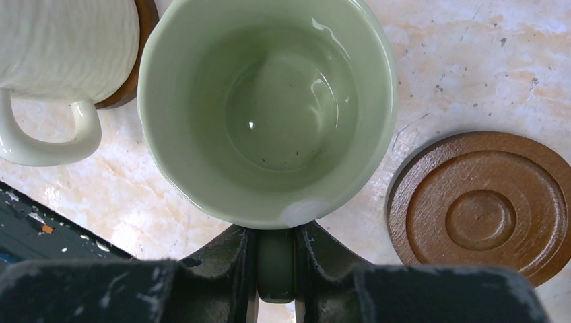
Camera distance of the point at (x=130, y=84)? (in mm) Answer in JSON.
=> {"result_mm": 200}
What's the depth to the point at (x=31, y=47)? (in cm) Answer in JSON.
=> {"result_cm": 13.3}
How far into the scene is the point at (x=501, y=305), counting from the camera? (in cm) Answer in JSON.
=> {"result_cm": 3.1}
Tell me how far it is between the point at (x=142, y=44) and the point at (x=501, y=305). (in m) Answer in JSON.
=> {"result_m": 0.221}
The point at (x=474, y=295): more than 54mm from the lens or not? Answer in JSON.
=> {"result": false}
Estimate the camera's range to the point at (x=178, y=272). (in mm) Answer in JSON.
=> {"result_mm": 33}
